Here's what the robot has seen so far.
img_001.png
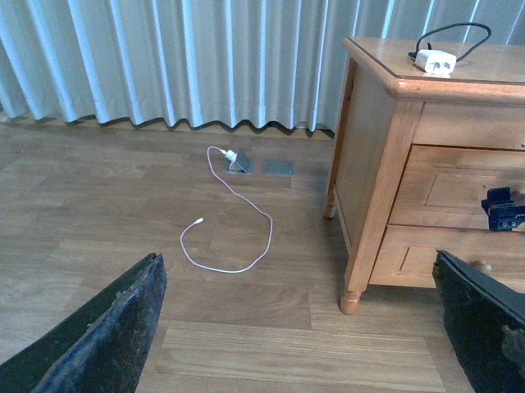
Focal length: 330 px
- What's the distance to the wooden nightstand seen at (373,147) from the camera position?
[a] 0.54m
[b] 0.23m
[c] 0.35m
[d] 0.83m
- [a] 0.54m
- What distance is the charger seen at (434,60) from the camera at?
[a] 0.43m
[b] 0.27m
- [a] 0.43m
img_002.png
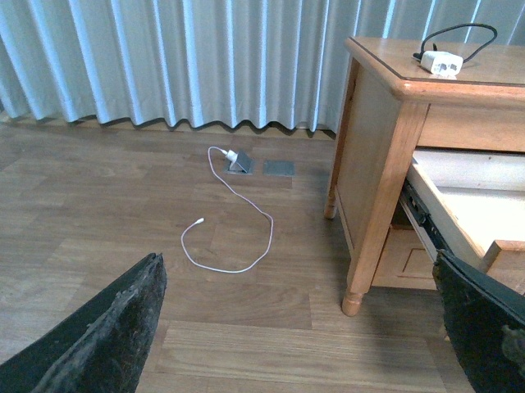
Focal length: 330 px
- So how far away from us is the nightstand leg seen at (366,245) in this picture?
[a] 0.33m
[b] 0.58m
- [b] 0.58m
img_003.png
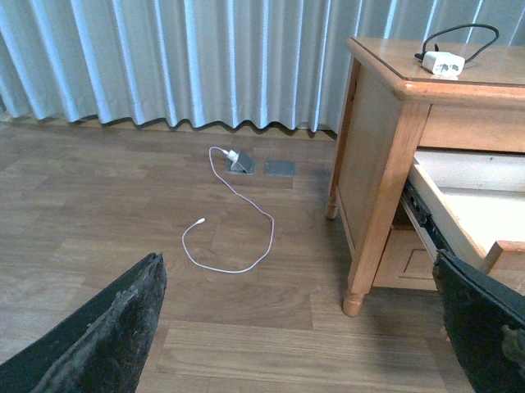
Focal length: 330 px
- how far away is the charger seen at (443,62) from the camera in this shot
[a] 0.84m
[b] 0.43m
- [b] 0.43m
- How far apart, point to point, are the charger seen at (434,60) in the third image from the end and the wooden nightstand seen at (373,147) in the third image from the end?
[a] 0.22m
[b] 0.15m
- [b] 0.15m
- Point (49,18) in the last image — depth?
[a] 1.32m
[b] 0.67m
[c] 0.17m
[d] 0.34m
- [a] 1.32m
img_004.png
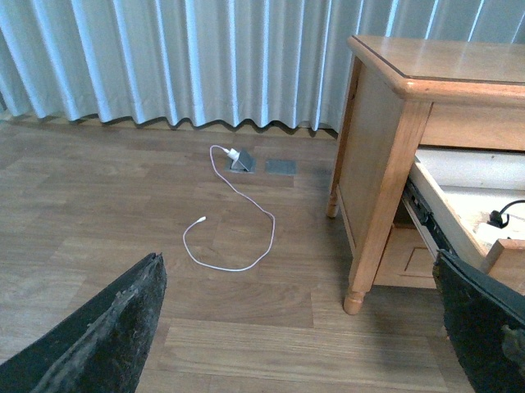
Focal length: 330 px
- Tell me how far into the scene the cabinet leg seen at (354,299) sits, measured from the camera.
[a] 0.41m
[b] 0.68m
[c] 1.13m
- [b] 0.68m
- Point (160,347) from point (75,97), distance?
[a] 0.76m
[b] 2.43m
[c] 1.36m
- [c] 1.36m
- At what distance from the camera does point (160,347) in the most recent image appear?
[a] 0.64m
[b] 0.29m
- [a] 0.64m
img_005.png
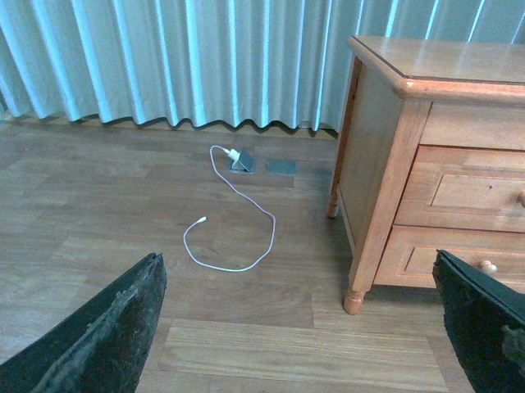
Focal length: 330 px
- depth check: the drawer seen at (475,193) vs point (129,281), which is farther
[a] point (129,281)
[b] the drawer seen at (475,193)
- [b] the drawer seen at (475,193)
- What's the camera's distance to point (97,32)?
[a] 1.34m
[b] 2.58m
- [a] 1.34m
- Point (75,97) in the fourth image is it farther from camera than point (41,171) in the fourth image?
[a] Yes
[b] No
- [a] Yes
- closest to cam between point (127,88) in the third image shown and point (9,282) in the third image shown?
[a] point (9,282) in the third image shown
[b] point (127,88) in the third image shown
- [a] point (9,282) in the third image shown
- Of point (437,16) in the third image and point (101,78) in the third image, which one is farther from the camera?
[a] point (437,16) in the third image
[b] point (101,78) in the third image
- [b] point (101,78) in the third image
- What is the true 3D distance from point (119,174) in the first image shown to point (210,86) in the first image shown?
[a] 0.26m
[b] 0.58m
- [b] 0.58m
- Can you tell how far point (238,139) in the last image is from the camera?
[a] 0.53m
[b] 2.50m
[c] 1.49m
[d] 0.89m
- [c] 1.49m
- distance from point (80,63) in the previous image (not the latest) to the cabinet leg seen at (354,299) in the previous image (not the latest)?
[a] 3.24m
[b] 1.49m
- [b] 1.49m
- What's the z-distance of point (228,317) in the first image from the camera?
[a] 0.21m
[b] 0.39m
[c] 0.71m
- [c] 0.71m
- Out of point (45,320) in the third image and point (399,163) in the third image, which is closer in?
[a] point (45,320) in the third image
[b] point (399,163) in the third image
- [b] point (399,163) in the third image
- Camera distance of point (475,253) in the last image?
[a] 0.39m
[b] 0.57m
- [b] 0.57m
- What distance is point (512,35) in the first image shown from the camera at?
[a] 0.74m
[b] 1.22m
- [b] 1.22m
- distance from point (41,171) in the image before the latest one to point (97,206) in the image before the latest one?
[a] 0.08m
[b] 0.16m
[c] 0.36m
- [c] 0.36m
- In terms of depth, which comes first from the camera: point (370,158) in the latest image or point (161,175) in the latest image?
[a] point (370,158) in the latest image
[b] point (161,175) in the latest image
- [a] point (370,158) in the latest image
